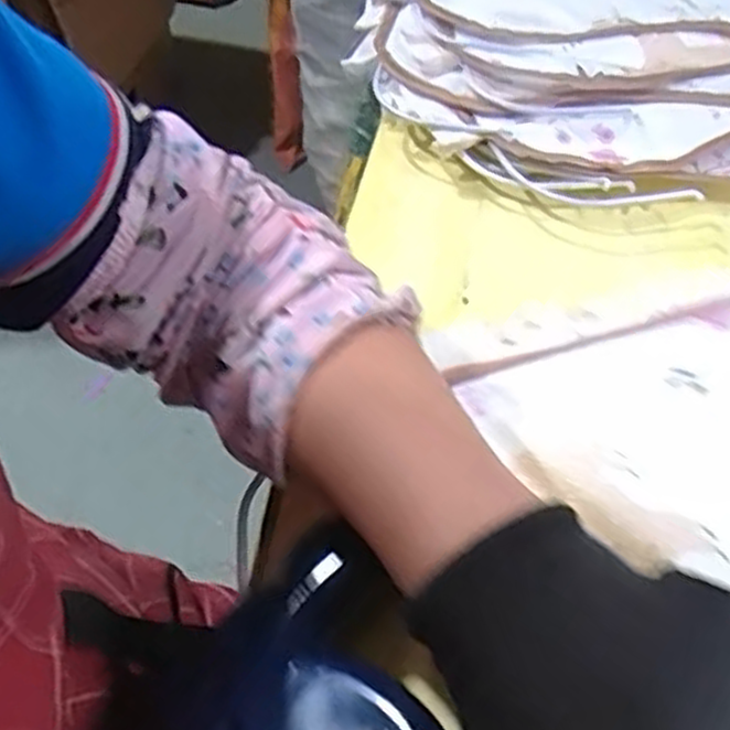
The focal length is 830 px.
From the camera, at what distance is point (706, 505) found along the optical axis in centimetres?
33.0

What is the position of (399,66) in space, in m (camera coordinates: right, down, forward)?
(0.027, -0.209, 0.596)

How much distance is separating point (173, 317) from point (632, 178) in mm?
316

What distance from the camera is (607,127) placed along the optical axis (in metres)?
0.54

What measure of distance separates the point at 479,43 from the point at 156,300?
0.38 m

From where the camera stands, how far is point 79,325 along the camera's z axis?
0.34 m

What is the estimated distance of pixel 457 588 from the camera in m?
0.24

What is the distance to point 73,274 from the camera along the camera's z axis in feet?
1.06

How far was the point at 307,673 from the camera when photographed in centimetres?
28.8

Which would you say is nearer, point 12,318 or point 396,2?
point 12,318

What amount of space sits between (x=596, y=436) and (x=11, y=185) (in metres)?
0.25

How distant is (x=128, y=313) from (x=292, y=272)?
6.4 cm

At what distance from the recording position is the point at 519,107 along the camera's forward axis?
21.87 inches

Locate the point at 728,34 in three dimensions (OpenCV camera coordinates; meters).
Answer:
(0.271, -0.247, 0.597)

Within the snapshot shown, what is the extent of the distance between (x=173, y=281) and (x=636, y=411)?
0.703ft

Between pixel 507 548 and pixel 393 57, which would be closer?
pixel 507 548

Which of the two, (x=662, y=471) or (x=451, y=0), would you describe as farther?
(x=451, y=0)

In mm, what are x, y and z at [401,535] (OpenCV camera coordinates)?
(12, 53, 258)

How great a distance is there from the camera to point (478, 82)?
0.57 m

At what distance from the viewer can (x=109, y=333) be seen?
0.34 metres

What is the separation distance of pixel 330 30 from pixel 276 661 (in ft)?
4.34

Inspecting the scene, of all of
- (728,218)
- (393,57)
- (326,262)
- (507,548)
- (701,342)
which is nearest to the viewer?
(507,548)

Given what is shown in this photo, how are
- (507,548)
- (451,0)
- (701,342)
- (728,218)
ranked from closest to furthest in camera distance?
(507,548) < (701,342) < (728,218) < (451,0)
